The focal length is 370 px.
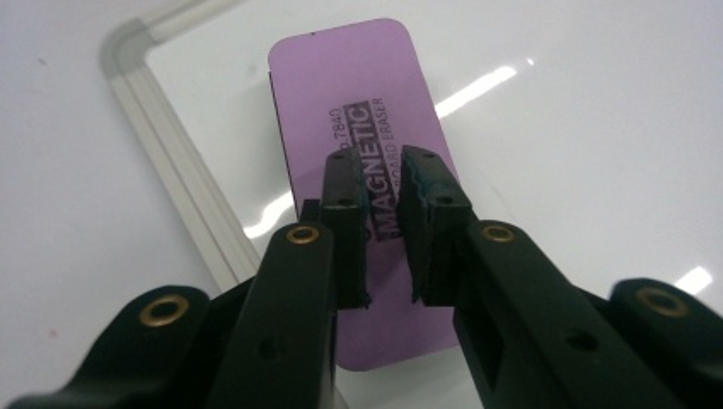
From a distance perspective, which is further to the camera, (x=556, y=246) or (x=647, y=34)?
(x=647, y=34)

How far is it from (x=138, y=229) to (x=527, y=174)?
0.507 feet

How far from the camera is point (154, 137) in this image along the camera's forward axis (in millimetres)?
148

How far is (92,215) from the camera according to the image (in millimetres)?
148

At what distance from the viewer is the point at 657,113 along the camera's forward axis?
150 millimetres

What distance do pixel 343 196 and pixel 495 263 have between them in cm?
3.6

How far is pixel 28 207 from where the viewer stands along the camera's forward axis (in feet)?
0.491

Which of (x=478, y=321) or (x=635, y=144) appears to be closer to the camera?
(x=478, y=321)

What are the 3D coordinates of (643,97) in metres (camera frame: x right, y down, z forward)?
(0.118, -0.044, 0.152)

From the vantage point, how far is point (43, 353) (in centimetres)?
13.2

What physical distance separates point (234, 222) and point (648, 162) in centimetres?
16.1

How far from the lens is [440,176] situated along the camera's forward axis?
9.4 centimetres

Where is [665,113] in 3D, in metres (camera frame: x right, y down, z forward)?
(0.125, -0.037, 0.150)

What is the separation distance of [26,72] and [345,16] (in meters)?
0.150

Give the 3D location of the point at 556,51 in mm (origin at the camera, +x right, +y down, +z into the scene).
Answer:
(86, -66, 159)

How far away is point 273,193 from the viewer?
14.2cm

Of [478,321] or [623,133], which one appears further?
[623,133]

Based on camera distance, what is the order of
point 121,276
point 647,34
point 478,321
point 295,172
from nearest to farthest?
1. point 478,321
2. point 295,172
3. point 121,276
4. point 647,34

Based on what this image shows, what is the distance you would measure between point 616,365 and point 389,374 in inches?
3.37

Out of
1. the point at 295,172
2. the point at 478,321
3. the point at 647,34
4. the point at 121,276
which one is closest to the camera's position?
the point at 478,321

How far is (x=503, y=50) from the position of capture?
0.526ft

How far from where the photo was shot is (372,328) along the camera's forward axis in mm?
101

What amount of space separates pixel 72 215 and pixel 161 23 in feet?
0.302
